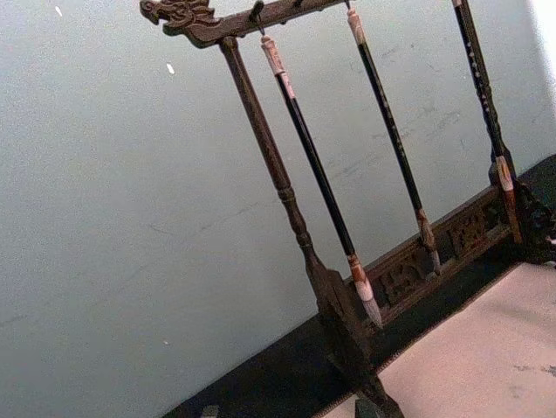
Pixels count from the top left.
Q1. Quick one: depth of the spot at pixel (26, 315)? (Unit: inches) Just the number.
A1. 14.2

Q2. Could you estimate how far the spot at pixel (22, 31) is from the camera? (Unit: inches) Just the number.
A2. 12.4

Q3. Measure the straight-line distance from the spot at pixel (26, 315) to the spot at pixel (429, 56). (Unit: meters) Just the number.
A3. 0.575

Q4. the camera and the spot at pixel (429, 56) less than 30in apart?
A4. Yes

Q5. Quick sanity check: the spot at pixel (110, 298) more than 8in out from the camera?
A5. Yes

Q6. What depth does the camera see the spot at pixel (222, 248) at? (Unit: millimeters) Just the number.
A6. 417

